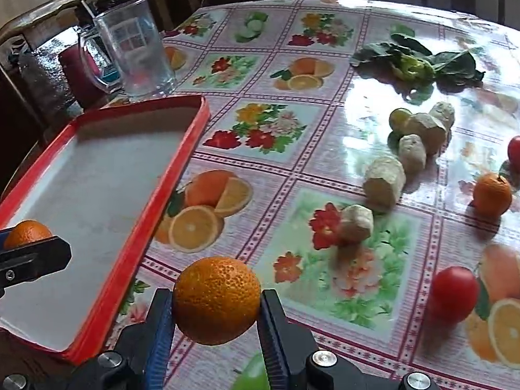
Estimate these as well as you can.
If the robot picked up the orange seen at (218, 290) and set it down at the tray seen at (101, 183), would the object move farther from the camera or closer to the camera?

farther

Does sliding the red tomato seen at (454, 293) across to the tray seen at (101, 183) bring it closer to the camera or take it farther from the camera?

farther

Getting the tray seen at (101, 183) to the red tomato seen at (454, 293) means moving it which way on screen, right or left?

right

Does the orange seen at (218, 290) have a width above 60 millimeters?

no

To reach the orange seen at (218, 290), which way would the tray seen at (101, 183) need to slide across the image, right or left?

right

